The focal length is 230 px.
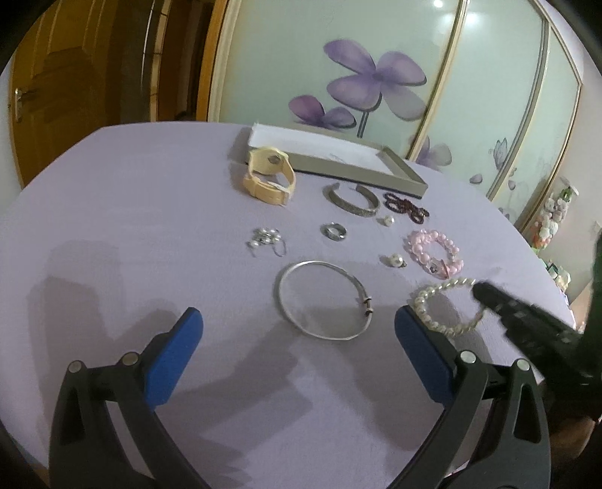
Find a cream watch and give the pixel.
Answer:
(267, 177)

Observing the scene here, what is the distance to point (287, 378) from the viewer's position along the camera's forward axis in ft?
0.379

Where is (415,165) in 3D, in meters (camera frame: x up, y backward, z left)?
(0.212, -0.533, -0.307)

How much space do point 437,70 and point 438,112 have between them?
0.671ft

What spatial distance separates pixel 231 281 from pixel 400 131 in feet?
3.048

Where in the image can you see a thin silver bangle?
(324,301)

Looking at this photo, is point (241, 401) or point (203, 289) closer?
point (241, 401)

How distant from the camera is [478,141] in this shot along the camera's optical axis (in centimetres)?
85.9

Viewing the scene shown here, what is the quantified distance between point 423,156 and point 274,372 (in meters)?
1.111

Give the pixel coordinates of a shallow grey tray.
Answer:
(405, 173)

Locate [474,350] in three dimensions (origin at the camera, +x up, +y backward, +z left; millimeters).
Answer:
(-95, -149, -158)

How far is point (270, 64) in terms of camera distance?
58.3cm

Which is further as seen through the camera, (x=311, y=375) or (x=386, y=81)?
(x=386, y=81)

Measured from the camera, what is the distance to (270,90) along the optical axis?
65.4 cm

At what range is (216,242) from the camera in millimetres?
180

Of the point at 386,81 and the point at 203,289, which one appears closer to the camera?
the point at 203,289

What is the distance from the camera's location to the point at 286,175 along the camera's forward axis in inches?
10.29

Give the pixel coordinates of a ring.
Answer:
[333,230]

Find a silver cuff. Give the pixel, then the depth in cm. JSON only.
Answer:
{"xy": [352, 199], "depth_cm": 28.4}

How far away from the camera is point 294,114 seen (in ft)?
2.389

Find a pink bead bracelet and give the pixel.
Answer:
[435,252]

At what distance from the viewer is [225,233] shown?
191 millimetres

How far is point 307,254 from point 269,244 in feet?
0.109
